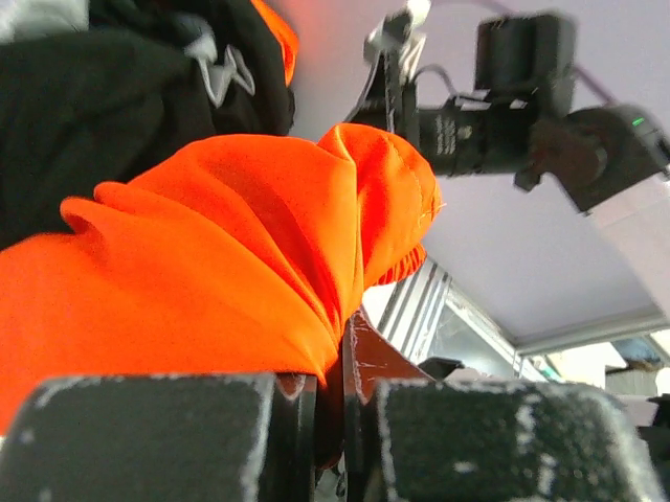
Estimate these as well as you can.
hey which is further back, the spot at pixel <20, 231> or the spot at pixel <573, 251>
The spot at pixel <573, 251>.
At what distance from the camera does the spot at pixel <546, 211> appear (m)?
It's 0.603 metres away.
Depth to the spot at pixel <351, 98>, please. (in m)
Looks like 0.611 metres.
Kindly provide the distance between the spot at pixel <523, 253> and the spot at pixel <573, 251>. (in m)
roughly 0.072 metres
How far is the spot at pixel <527, 137> from me, looking through this camera (m)?
Roughly 0.321 metres.
